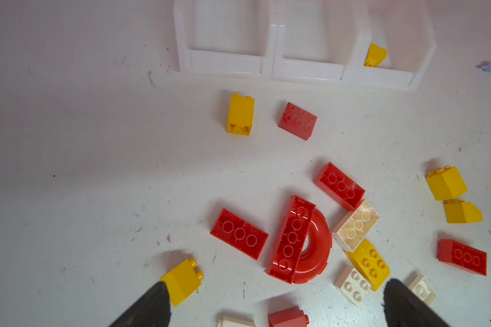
1. In the camera's view, which way would the yellow brick @ column 241, row 110 need to slide to line up with the yellow sloped lego @ column 461, row 210: left or right?
(a) right
(b) left
a
2. Sliding the camera sideways to get the yellow sloped lego @ column 461, row 210 out of the shot quickest, which way should it move, right or left?
(a) left
(b) right
a
